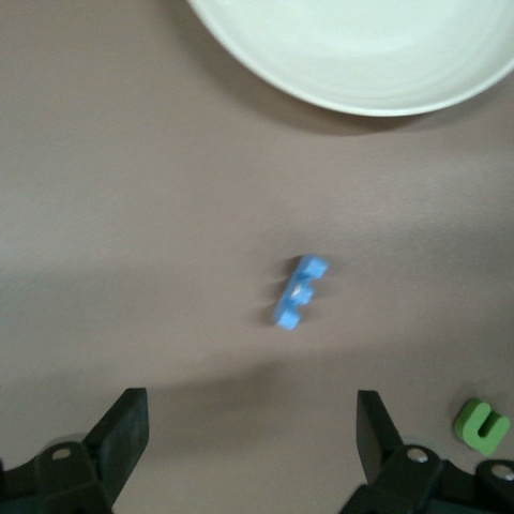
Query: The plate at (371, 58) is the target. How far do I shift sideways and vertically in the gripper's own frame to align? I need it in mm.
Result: Right by 58 mm, then up by 161 mm.
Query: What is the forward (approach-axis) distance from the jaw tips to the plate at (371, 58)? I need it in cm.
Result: 6 cm.
